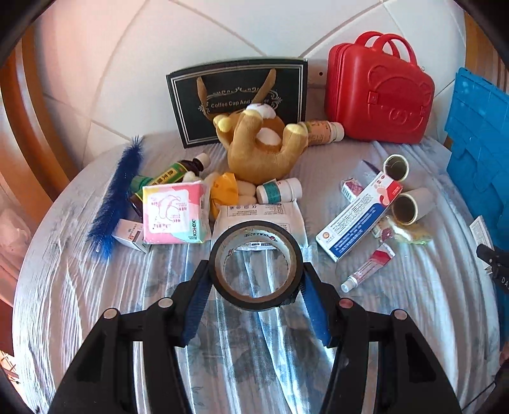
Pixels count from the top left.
If this photo were rotated 90 degrees clockwise, would the red-and-white ointment tube be above or below the plush bear? Return JSON.
=> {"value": "below"}
If this image were projected onto a thin translucent screen, which side of the tape roll would the red-and-white ointment tube seem to be on, right or left, to someone standing beside the projector? Return JSON.
=> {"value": "right"}
If pixel rows were numbered from the bottom of the photo upward, which of the plush bear or the red-and-white ointment tube would sit on a lower-numbered row? Return JSON.
=> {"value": "the red-and-white ointment tube"}
